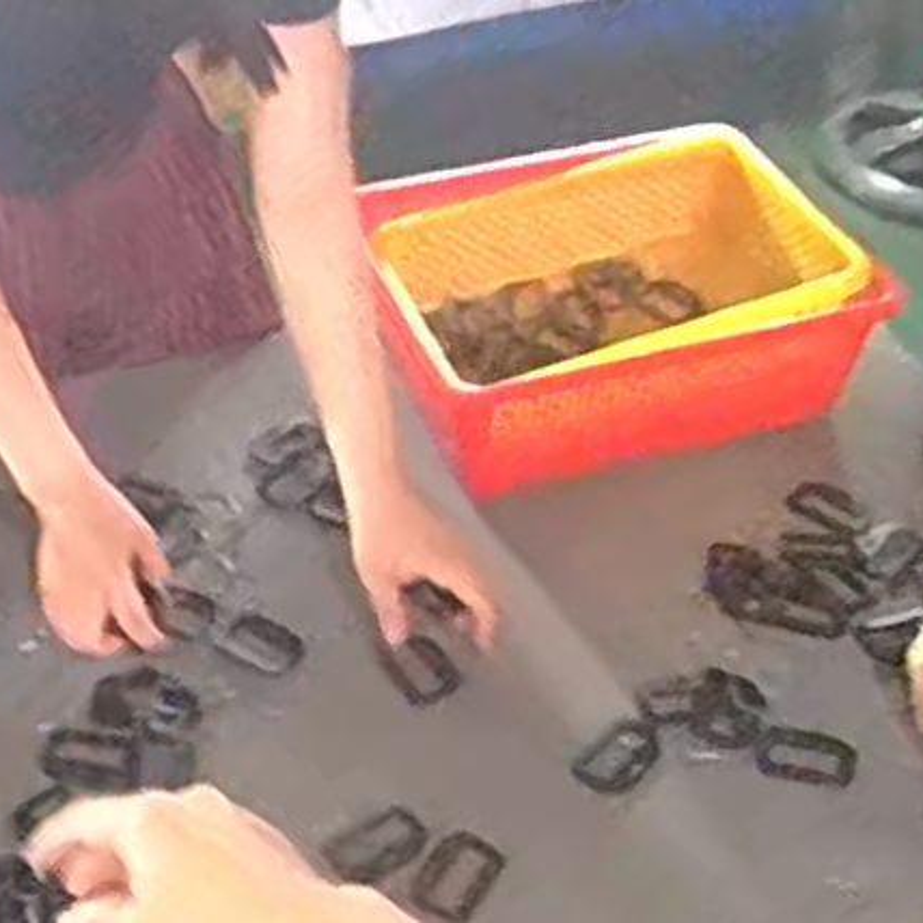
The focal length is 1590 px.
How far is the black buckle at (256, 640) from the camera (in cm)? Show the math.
Endpoints: (226, 626), (299, 663)
True size: about 5.7 cm
Size in the image = sqrt((299 - 226)^2 + (663 - 626)^2) = 82 px
Depth = focal length * true size / size in the image = 1590 * 5.7 / 82 = 110.5 cm
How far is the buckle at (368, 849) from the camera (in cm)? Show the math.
Endpoints: (334, 871), (419, 820)
True size: about 6.2 cm
Size in the image = sqrt((419 - 334)^2 + (871 - 820)^2) = 99 px
Depth = focal length * true size / size in the image = 1590 * 6.2 / 99 = 99.6 cm
